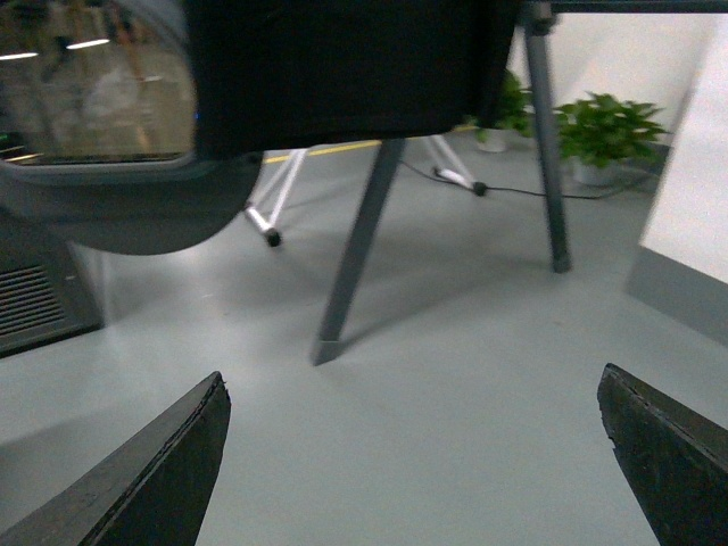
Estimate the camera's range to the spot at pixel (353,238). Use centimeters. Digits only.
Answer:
77.5
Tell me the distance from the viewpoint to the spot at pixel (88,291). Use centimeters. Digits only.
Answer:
103.0
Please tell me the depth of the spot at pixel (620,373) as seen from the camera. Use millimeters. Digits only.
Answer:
94
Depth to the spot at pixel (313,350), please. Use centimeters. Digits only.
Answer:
90.6
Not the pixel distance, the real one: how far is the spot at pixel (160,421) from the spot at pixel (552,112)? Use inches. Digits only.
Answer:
41.4
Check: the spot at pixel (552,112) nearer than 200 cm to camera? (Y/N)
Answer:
Y
